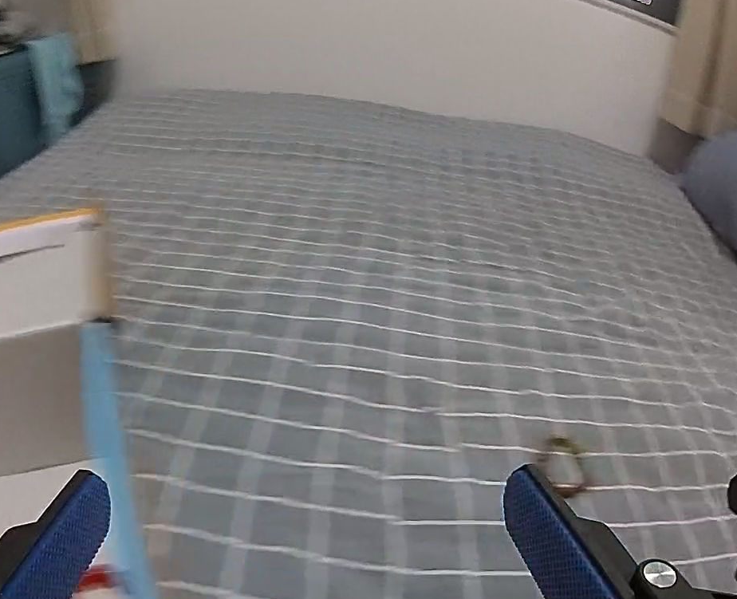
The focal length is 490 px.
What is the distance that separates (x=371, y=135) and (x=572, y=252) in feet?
1.60

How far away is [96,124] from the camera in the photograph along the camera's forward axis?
961 mm

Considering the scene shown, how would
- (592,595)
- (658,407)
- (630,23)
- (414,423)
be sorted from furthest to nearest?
(630,23), (658,407), (414,423), (592,595)

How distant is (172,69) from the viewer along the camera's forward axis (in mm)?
1104

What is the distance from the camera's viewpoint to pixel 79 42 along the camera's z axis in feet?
3.00

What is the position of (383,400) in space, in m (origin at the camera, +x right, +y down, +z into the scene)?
(0.013, 0.082, 0.394)

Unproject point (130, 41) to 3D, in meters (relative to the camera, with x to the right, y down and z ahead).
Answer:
(-0.596, -0.701, 1.055)

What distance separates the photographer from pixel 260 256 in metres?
0.59

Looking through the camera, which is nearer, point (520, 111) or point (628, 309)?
point (628, 309)

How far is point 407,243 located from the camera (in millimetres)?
663

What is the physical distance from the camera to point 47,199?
687 mm

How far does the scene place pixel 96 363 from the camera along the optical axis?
0.21m

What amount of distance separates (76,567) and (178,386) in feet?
1.02

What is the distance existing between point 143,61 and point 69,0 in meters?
0.28

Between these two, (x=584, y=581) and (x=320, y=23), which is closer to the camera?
(x=584, y=581)

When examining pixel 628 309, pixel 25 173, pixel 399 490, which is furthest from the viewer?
pixel 25 173

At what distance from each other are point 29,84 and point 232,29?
505 mm

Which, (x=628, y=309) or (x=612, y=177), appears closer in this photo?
(x=628, y=309)

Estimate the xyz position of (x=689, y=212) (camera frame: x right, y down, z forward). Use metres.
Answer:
(0.752, -0.215, 0.954)

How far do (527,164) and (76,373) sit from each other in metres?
0.95

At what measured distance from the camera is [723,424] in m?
0.42

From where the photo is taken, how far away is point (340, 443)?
34.9cm

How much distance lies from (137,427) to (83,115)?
103.8 cm
